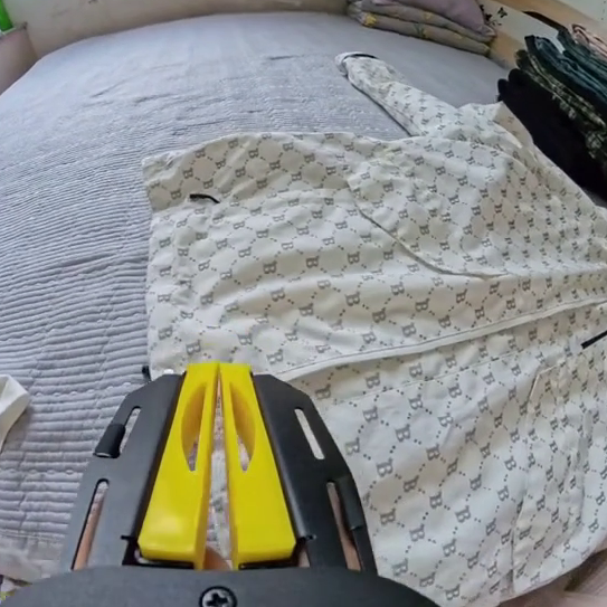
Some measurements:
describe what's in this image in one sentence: A yellow and black gripper is held over a white patterned garment laid out on a bed with a grey ribbed cover, with stacks of folded fabric items near the far edge.
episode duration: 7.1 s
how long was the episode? 7.1 s
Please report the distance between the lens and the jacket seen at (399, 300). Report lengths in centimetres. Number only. 29.8
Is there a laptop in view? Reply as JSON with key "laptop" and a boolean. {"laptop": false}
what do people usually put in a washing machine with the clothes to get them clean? laundry detergent
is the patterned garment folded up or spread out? It's spread out.
